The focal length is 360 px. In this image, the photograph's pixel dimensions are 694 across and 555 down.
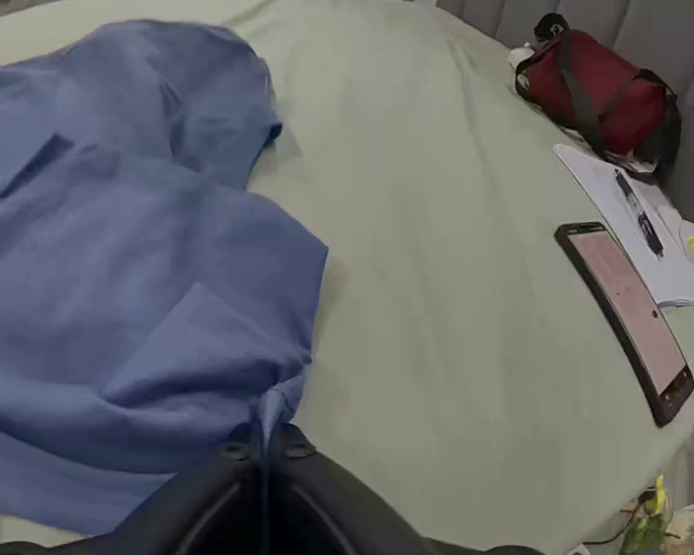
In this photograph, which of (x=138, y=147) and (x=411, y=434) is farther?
(x=138, y=147)

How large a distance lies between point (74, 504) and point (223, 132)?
222 mm

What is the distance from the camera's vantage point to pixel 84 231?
140 millimetres

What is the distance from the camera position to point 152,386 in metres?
0.099

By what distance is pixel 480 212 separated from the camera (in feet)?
0.780

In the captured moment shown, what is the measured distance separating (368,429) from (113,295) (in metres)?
0.119

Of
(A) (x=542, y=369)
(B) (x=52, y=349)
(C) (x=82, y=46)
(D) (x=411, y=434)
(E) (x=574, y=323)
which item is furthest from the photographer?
(C) (x=82, y=46)

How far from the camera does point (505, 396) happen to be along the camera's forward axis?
0.521 feet

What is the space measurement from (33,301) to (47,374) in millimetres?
35

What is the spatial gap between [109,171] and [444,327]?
0.653 ft

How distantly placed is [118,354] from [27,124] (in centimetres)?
23.8

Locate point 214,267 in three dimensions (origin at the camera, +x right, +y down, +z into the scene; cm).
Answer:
(-5.5, -0.4, 14.3)

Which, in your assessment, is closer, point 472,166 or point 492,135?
point 472,166

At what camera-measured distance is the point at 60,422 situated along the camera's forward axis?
85 mm

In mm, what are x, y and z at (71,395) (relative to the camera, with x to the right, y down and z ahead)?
(-92, 42, 92)

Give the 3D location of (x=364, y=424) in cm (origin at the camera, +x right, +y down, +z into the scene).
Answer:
(0.9, 5.8, 13.5)

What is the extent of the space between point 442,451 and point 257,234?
0.122m

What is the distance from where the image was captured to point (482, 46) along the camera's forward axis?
0.601m

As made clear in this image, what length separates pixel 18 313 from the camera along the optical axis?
101 millimetres

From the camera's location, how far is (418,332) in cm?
16.8

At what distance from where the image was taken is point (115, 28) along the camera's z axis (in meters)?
0.233

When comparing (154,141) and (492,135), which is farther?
(492,135)

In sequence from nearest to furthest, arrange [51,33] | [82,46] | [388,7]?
[82,46], [51,33], [388,7]
